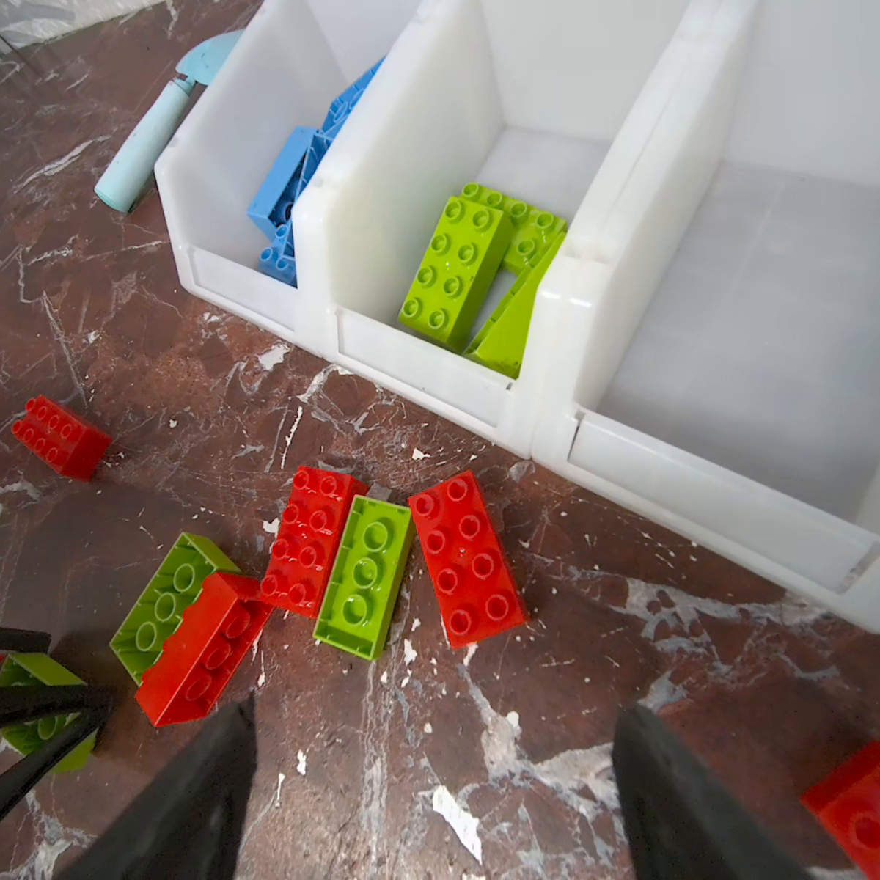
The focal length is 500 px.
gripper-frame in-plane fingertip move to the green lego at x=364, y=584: Left 0.03 metres, then down 0.07 metres
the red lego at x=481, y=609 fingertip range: 0.11 metres
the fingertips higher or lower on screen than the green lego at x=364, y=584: Lower
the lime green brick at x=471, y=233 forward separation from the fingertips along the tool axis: 0.20 metres
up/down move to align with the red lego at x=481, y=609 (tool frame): Down 0.06 metres
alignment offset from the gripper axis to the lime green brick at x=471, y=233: Right 0.02 metres, then up 0.06 metres
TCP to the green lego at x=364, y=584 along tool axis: 0.12 metres
